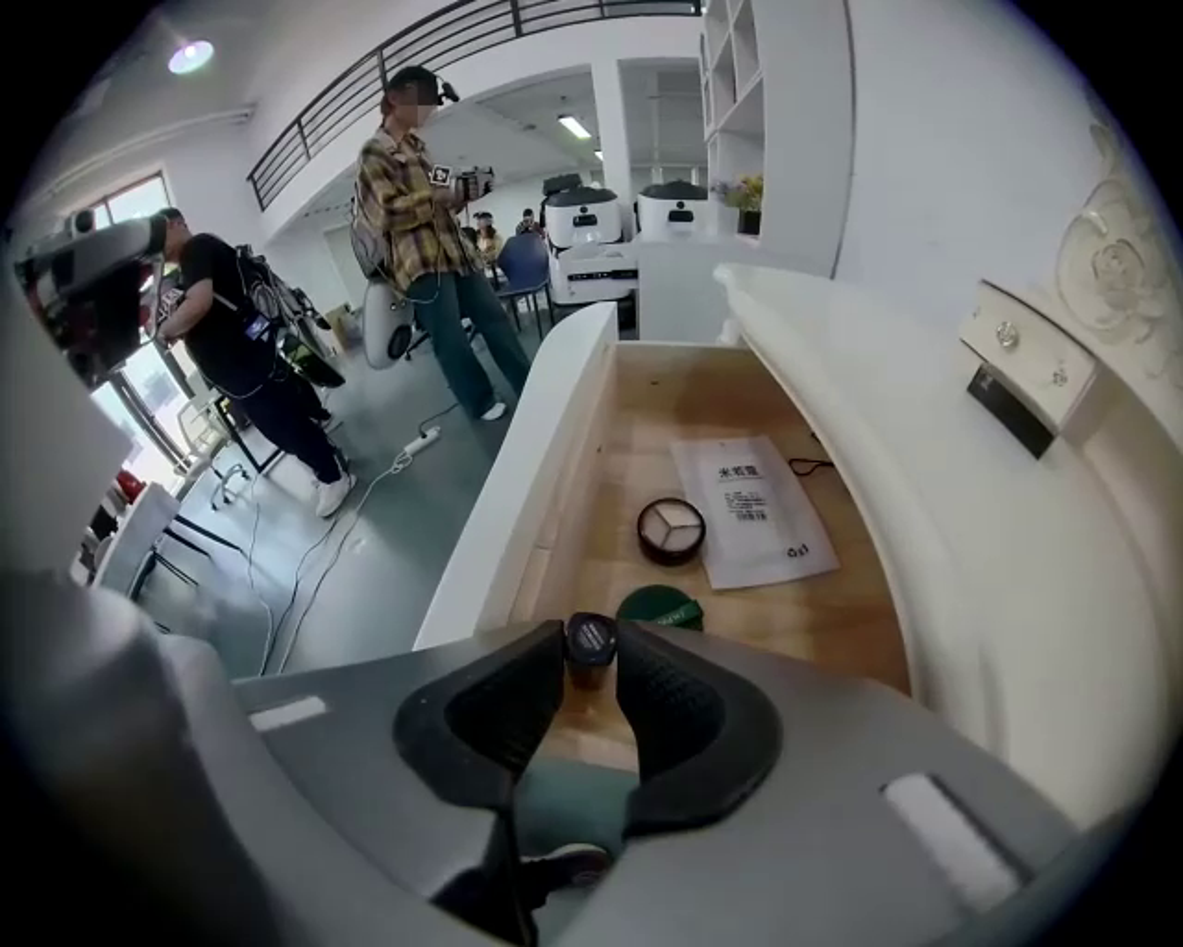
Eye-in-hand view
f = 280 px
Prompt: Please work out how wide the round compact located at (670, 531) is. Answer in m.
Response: 0.050m.

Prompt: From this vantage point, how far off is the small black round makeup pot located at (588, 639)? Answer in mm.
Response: 98mm.

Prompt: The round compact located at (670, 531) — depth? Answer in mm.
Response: 197mm.

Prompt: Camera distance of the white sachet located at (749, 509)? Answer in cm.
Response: 21.2cm.

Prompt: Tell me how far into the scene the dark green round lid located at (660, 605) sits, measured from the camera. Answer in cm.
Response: 16.8cm.

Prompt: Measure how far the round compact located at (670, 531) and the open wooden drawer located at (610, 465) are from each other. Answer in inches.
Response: 3.5in.

